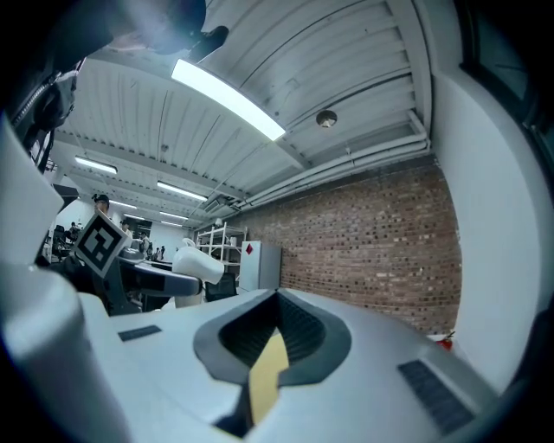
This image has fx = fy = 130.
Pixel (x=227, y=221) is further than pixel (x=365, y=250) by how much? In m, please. 2.85 m
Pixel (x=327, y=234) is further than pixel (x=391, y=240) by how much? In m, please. 0.60 m
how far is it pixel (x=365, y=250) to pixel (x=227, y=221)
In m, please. 4.07 m
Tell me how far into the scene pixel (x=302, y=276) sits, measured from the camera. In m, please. 2.01 m
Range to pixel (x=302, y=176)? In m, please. 1.90 m
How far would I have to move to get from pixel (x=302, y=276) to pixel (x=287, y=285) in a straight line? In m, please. 0.35 m
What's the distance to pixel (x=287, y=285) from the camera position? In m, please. 2.16 m
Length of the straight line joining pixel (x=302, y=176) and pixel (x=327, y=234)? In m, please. 0.95 m
